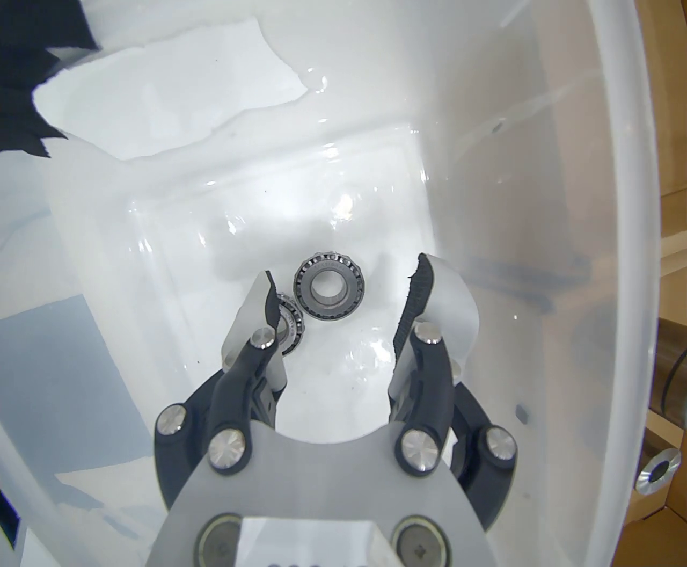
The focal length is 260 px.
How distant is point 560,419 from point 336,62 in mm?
191

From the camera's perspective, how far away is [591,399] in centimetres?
7.4

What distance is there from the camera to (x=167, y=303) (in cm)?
15.3

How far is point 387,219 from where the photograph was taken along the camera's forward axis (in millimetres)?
147

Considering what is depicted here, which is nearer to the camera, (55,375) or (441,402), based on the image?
(441,402)

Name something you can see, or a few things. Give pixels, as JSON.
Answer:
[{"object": "clear bin", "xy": [591, 215]}]

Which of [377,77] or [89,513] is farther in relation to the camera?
[89,513]

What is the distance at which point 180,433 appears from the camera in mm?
65

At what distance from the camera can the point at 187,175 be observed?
14.1 centimetres

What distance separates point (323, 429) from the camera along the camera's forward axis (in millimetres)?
171

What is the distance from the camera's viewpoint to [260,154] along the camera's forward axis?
140 millimetres

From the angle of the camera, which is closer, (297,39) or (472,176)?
(472,176)

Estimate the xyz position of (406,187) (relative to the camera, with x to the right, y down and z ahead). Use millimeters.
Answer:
(40, -47, 144)

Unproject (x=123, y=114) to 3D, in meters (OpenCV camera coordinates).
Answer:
(-0.116, -0.086, 0.134)

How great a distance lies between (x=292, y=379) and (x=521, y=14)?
0.190 m

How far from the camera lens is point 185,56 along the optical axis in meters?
0.130

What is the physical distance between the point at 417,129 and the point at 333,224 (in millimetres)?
68

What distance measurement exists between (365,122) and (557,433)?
166 mm
